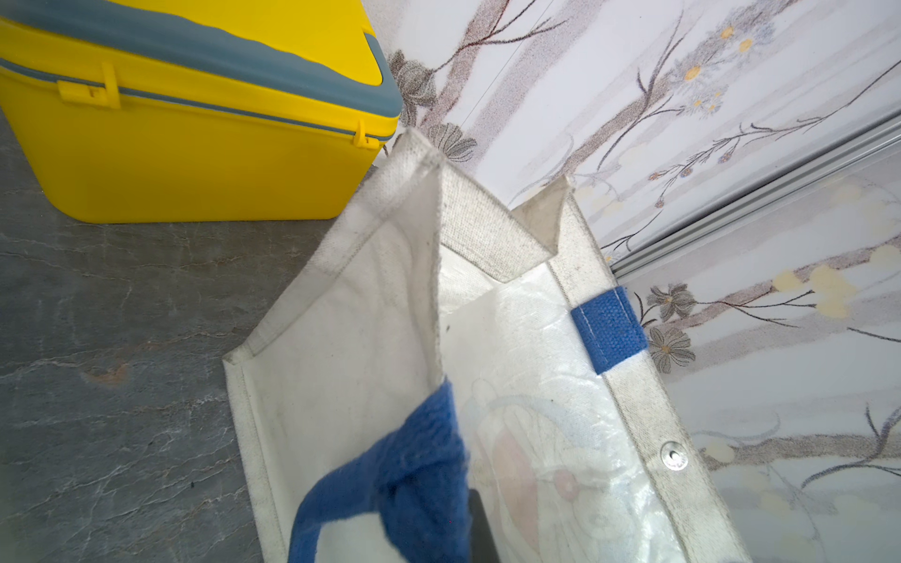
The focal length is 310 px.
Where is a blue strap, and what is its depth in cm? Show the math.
Pixel: (614, 338)
Edge pixels: (595, 297), (623, 359)
Size in pixels = sqrt((623 - 595)^2 + (359 - 297)^2) = 68 px
Physical size: about 4.0 cm
Depth = focal length * physical size / size in pixels = 310 * 4.0 / 68 = 18.2 cm
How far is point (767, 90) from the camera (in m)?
0.46
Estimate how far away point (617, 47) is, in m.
0.39
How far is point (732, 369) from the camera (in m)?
0.64
